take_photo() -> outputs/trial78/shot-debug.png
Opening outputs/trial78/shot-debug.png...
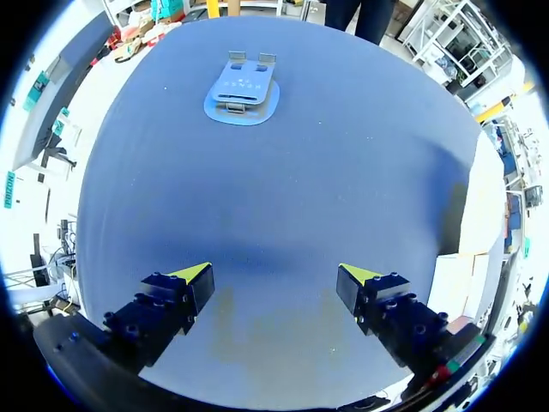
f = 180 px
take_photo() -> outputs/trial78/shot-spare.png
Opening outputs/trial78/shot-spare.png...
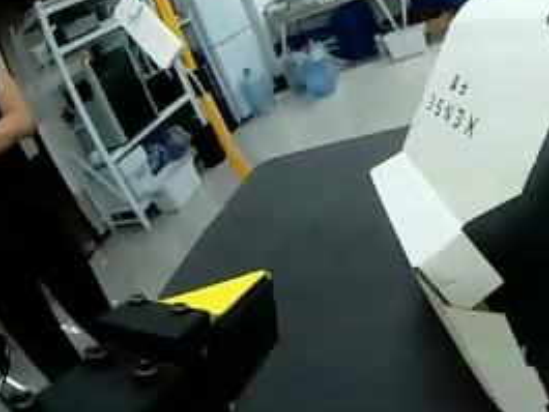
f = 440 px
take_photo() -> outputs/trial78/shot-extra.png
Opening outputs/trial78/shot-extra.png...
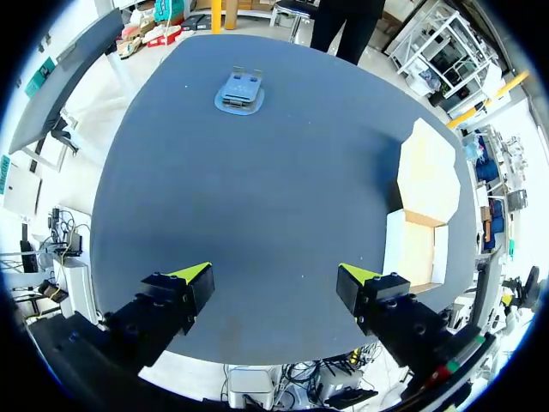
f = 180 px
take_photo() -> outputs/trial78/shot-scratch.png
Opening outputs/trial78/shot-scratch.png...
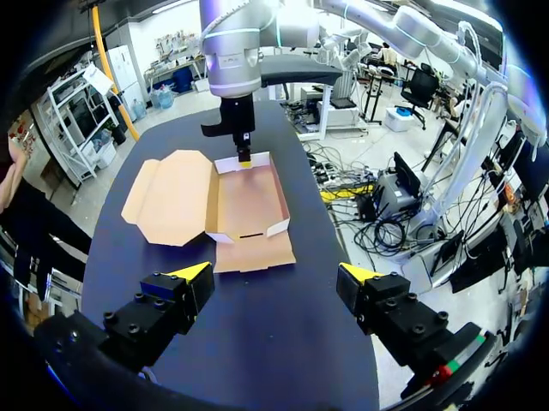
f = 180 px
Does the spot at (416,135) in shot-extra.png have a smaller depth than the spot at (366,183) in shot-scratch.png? yes
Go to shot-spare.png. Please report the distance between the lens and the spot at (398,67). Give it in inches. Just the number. 150.1
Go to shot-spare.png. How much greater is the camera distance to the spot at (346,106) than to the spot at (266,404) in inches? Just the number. 120.4
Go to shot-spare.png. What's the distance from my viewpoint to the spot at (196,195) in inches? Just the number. 134.5
